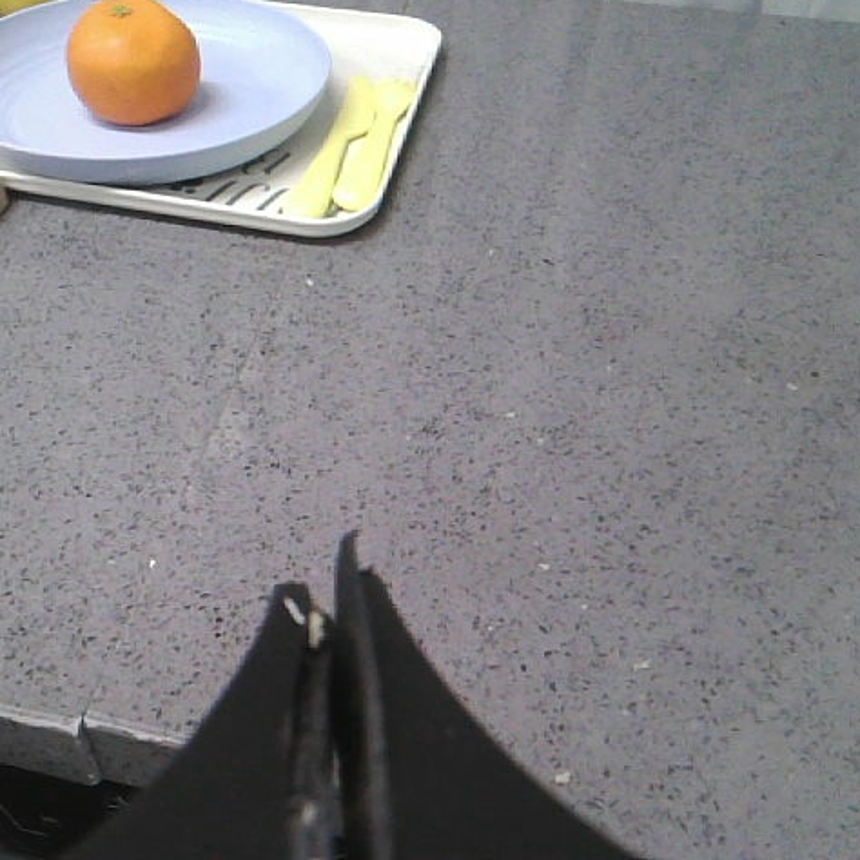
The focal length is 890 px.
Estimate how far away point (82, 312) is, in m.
0.41
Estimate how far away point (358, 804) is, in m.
0.08
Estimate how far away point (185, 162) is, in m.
0.45
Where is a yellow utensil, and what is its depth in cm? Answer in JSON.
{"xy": [309, 202], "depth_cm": 45.4}
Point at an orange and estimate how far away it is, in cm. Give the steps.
Position in the image: (131, 53)
Edge pixels: (68, 60), (200, 60)
Span in the image = 200 − 68 = 132 px
Actual span ≈ 7.1 cm
Distance = focal length × actual span / span in the image = 890 × 7.1 / 132 = 47.9 cm
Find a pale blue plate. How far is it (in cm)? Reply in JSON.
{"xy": [6, 97], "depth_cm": 54.2}
